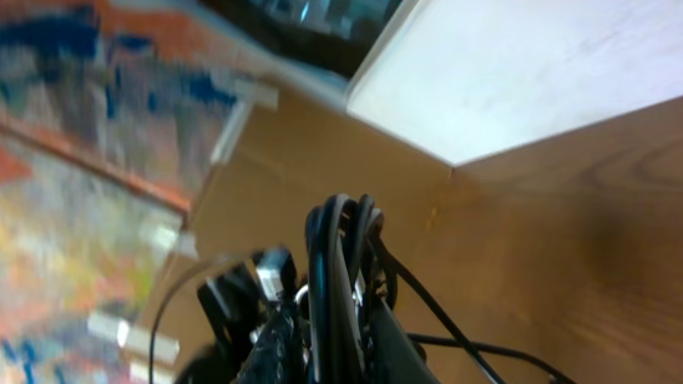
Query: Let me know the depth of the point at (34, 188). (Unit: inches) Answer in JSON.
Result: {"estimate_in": 37.5}
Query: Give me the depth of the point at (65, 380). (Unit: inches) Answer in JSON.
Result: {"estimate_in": 36.9}
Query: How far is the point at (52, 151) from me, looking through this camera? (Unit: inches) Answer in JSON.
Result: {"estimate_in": 38.1}
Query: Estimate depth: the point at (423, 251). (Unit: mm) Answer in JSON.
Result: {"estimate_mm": 1101}
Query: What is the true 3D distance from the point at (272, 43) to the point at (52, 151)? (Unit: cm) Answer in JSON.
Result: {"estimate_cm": 62.4}
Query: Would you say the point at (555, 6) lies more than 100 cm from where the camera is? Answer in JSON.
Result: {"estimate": false}
